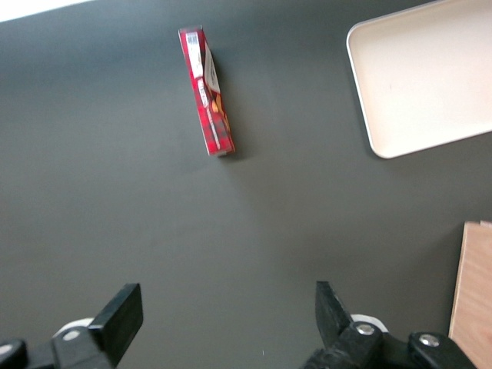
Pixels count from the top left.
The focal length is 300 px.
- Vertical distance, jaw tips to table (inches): 17.4
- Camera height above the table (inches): 23.7
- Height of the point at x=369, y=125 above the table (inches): 0.0
